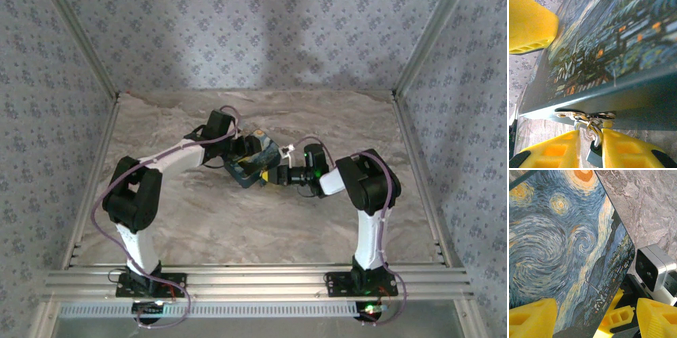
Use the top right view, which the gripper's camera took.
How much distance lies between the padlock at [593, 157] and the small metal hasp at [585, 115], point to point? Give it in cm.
3.5 cm

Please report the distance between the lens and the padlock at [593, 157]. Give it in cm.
9.4 cm

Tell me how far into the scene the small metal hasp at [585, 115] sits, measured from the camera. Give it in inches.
3.2 in

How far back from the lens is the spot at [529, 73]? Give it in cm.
65.1 cm

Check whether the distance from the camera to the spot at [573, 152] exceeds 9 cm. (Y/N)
N

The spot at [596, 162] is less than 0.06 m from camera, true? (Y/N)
N

